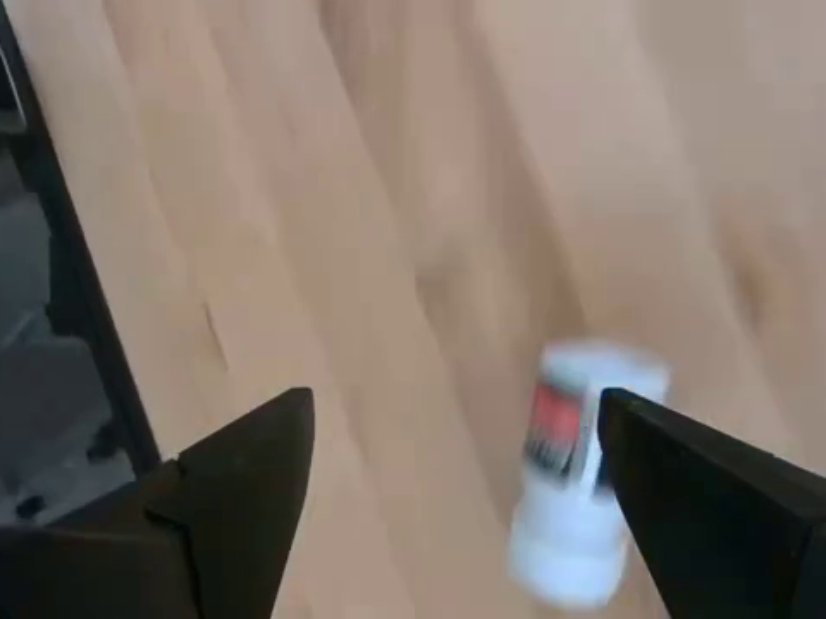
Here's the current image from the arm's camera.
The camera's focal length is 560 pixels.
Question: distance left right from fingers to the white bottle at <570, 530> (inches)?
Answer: 1.3 in right

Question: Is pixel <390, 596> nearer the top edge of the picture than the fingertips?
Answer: no

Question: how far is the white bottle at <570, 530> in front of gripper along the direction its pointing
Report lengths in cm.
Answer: 2.3 cm

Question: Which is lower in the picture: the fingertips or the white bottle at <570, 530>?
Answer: the white bottle at <570, 530>

